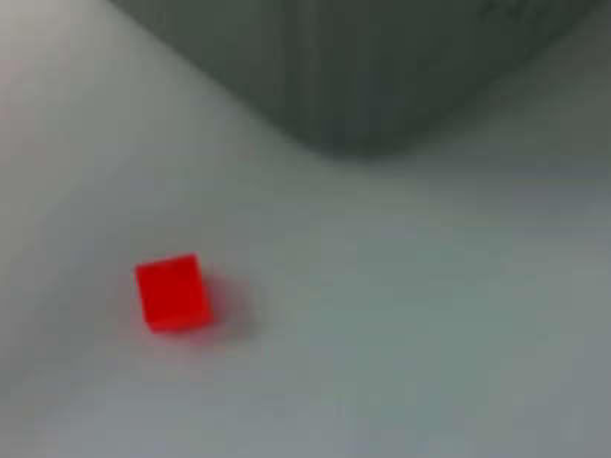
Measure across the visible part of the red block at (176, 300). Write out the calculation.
Real size ≈ 1.9 cm
Opposite edges: (168, 258), (183, 333)
Size in pixels = sqrt((183 - 168)^2 + (333 - 258)^2) = 76 px
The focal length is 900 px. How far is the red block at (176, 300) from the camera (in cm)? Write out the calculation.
Depth = focal length * real size / size in pixels = 900 * 1.9 / 76 = 22.5 cm
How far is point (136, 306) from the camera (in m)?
0.234
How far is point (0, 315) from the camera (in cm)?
23.3
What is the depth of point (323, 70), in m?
0.197
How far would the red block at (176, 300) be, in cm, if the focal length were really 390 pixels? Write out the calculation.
Depth = focal length * real size / size in pixels = 390 * 1.9 / 76 = 9.8 cm
